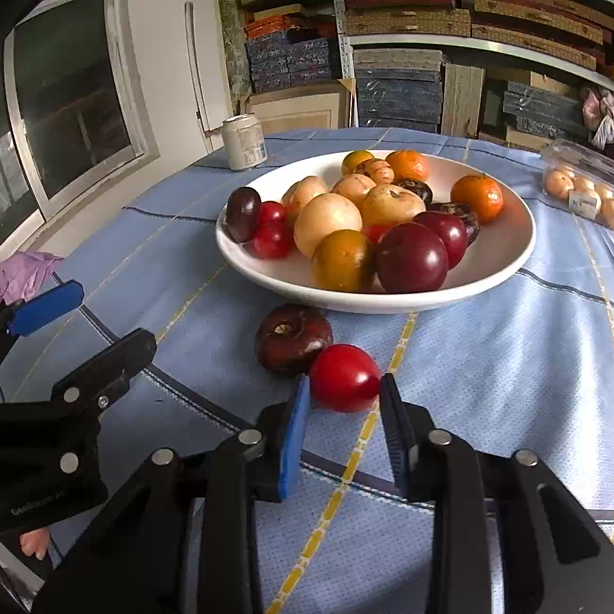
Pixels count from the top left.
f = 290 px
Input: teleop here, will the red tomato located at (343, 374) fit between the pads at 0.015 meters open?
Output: no
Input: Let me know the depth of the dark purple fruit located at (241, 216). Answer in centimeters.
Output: 18.5 centimeters
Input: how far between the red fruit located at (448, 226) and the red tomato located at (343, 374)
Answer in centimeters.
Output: 10.4 centimeters
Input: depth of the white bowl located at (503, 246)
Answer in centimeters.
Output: 18.2 centimeters
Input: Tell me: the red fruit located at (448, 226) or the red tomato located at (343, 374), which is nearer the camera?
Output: the red tomato
